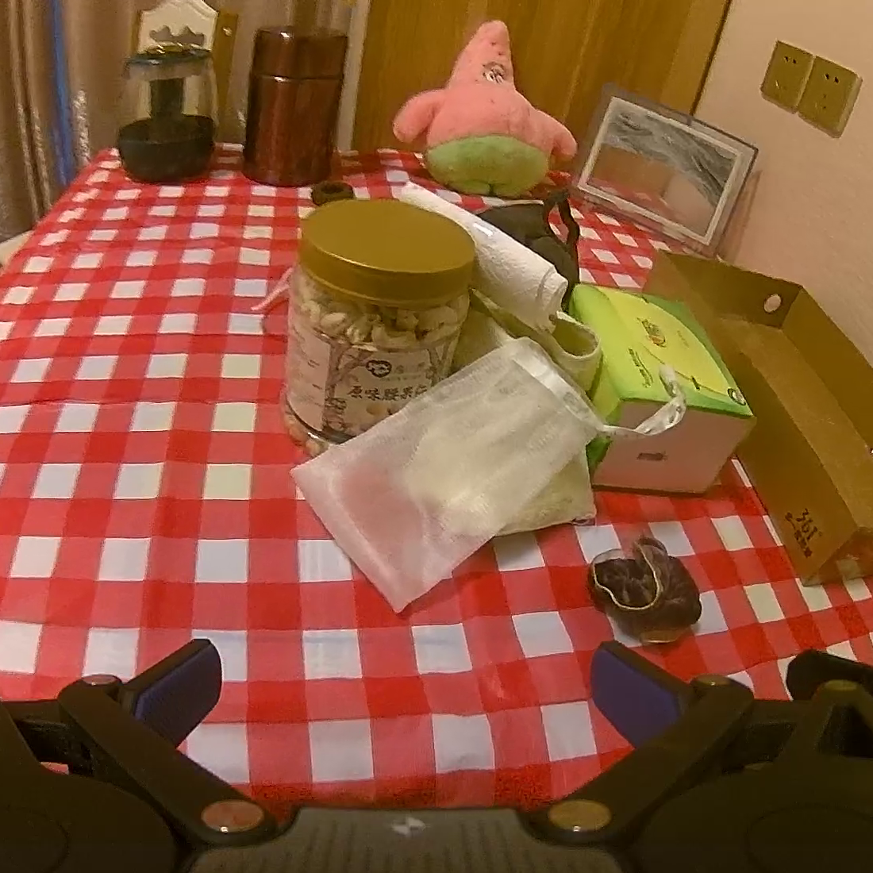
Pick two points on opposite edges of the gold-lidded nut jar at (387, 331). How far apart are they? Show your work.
Actual size ≈ 8.9 cm
Endpoints: (289, 317), (456, 341)
Size in pixels = √((456 − 289)² + (341 − 317)²) = 169 px
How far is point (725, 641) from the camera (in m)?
0.30
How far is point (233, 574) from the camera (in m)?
0.29
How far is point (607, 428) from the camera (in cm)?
29.3
